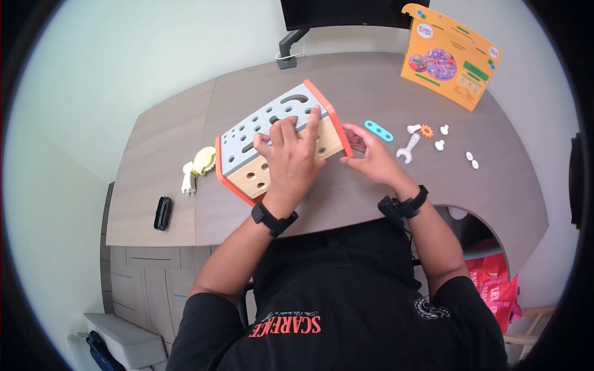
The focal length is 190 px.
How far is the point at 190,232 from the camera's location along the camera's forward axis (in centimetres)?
48.1

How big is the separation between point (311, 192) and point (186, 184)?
0.371 meters

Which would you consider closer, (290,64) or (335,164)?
(335,164)

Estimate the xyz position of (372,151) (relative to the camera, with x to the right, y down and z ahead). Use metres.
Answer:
(0.144, -0.054, 0.323)

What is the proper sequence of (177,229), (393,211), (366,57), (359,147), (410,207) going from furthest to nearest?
(366,57), (177,229), (359,147), (393,211), (410,207)

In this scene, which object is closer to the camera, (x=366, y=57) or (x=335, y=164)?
(x=335, y=164)

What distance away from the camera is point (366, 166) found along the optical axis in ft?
1.080

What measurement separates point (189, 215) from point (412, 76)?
100.4cm

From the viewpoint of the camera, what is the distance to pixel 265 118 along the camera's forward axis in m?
0.362

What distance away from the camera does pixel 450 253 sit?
25.1cm

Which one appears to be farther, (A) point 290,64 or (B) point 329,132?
(A) point 290,64

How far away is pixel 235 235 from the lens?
0.319 metres

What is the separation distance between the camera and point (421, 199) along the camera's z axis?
29.0 cm

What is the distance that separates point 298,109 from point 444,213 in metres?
1.289

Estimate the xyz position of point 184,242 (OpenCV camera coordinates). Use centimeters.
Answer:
(-32.2, 18.0, 47.1)

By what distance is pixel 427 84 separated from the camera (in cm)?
60.2

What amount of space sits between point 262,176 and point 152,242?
0.478 m

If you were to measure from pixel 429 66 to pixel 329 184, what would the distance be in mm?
678

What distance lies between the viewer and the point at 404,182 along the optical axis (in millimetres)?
300

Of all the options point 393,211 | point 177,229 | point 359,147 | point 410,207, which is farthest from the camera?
point 177,229

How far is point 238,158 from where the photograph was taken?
0.343m

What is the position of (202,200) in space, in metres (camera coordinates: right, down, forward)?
(-0.278, 0.058, 0.528)

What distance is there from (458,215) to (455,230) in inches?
4.43
